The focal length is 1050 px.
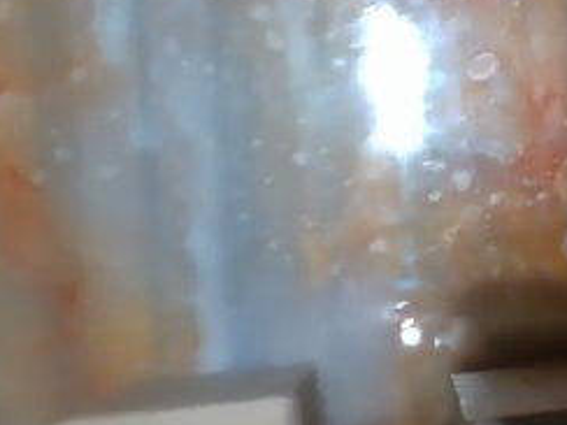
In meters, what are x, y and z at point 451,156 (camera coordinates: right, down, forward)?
(0.043, -0.014, 0.264)

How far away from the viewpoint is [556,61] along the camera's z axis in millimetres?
259

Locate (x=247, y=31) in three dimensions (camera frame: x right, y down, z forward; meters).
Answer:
(-0.009, -0.046, 0.270)

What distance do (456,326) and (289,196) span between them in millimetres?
54

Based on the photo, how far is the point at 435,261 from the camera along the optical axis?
0.874 feet

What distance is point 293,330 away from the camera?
0.273 metres

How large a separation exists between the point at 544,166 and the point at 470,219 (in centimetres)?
2.3

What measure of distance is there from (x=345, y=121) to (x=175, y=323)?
0.068 metres

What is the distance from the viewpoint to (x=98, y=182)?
10.91 inches

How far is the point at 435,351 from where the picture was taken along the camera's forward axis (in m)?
0.268

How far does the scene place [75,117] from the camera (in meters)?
0.277

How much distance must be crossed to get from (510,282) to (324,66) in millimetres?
73

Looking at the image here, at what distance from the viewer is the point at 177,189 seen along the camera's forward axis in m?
0.275

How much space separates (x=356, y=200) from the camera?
268 mm

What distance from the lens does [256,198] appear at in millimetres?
272

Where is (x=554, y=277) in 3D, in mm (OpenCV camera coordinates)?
(69, 17, 262)

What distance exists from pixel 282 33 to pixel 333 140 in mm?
30
